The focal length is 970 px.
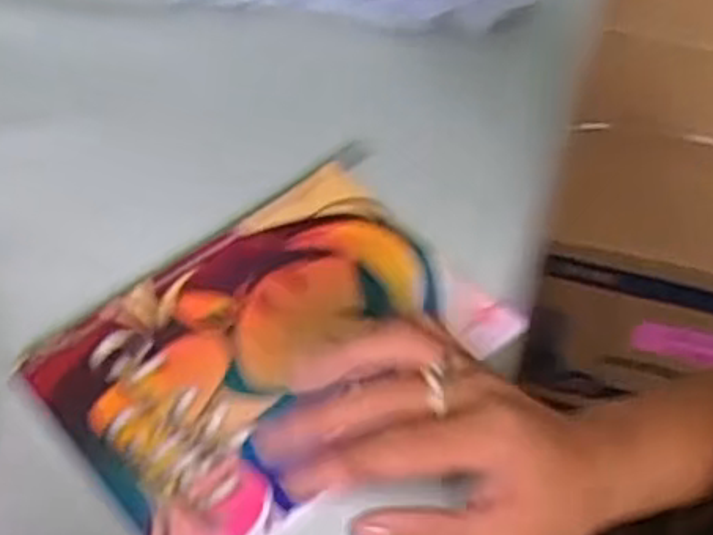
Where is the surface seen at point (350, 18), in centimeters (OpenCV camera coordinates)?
(-0.4, -15.6, 60.3)

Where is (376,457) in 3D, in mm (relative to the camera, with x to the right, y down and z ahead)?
(7, 64, 328)

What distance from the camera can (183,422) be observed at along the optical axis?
1.429 ft

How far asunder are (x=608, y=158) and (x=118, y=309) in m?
0.67

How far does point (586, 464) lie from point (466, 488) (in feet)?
0.16

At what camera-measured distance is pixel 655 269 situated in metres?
0.94

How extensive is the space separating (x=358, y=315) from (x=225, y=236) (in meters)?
0.09

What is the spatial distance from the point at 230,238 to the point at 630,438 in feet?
0.74

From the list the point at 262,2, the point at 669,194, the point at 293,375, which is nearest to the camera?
the point at 293,375

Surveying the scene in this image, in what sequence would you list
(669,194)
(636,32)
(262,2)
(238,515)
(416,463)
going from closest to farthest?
1. (416,463)
2. (238,515)
3. (262,2)
4. (669,194)
5. (636,32)

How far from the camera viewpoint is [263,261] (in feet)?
1.61

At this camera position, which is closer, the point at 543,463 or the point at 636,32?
the point at 543,463

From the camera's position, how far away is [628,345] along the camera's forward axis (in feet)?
3.42

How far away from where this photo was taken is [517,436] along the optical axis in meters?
0.35

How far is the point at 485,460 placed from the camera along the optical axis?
34.4 centimetres

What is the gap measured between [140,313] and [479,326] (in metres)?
0.16

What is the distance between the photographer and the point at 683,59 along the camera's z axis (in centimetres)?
113.5

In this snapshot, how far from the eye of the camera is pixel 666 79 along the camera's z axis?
1.12m

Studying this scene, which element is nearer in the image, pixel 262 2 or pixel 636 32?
pixel 262 2

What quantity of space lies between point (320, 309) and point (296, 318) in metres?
0.01

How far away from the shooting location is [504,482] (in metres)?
0.35

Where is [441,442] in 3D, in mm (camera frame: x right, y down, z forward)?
(30, 61, 336)
